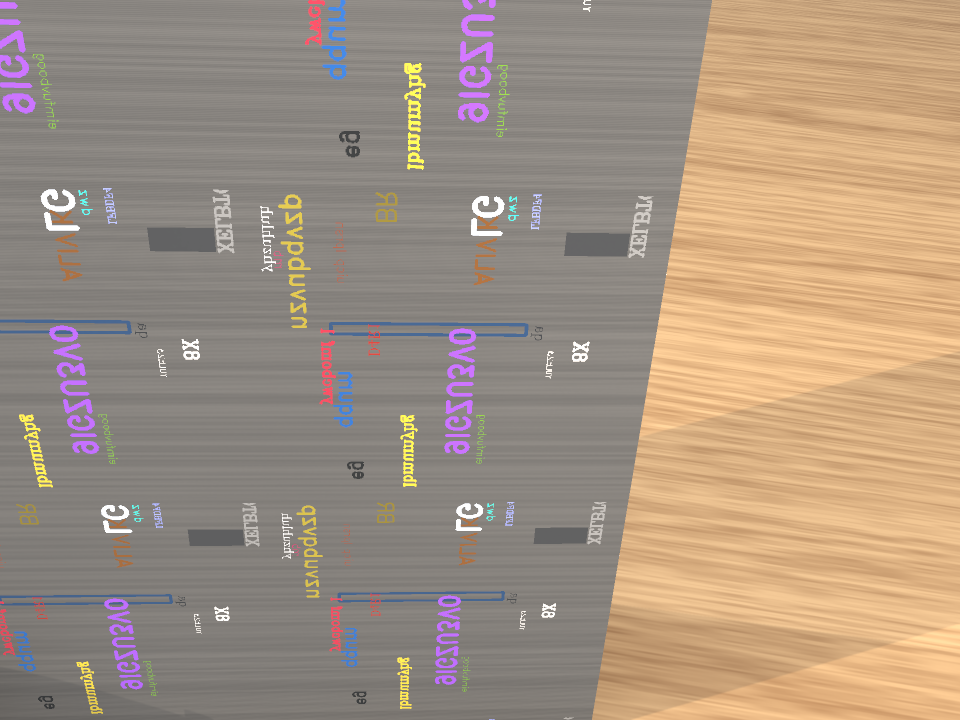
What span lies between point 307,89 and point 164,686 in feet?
0.637

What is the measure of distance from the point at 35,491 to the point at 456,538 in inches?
4.26

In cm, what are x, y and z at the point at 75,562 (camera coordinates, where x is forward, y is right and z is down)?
(32.1, -10.7, 5.4)

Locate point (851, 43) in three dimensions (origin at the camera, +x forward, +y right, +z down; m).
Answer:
(0.845, 0.259, -0.221)

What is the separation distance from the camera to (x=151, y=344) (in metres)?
0.280

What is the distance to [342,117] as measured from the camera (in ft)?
0.816

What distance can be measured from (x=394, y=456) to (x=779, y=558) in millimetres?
196

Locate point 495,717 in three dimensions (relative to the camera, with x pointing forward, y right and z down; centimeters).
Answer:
(37.1, 0.5, 11.0)

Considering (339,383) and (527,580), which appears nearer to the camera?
(339,383)

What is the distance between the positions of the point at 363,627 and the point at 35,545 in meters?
0.091

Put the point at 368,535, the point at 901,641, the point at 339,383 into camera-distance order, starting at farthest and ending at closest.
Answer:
the point at 901,641 > the point at 368,535 > the point at 339,383

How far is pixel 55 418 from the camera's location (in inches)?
11.49

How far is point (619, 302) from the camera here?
281mm

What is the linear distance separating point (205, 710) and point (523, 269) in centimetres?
17.8

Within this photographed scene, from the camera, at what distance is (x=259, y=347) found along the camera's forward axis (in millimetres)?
283

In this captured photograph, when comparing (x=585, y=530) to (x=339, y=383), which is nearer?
(x=339, y=383)

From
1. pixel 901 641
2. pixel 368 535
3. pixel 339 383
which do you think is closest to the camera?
pixel 339 383

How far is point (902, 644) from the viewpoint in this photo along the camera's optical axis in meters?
0.413

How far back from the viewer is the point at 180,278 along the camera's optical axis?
10.63 inches

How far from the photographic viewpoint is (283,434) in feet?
0.980

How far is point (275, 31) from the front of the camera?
23.7 centimetres

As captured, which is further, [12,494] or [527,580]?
[527,580]

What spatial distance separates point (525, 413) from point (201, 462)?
0.082 m
